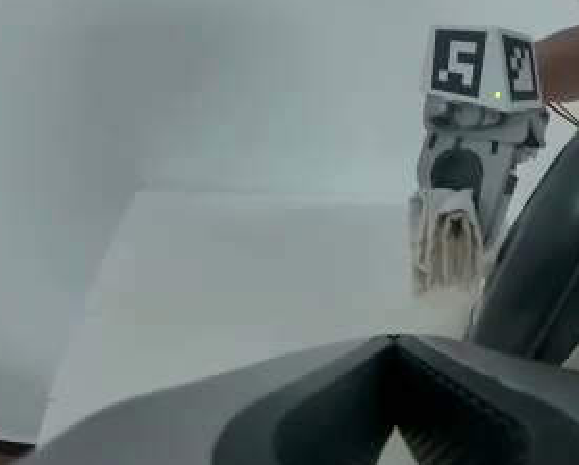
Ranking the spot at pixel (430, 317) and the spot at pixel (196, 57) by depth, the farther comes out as the spot at pixel (196, 57).
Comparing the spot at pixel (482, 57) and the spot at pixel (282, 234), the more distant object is the spot at pixel (282, 234).
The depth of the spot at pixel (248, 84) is 42 centimeters.
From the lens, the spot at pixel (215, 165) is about 46 centimeters away.
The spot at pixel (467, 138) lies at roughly 23 centimeters from the camera.
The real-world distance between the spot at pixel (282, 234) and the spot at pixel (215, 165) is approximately 15 centimeters.
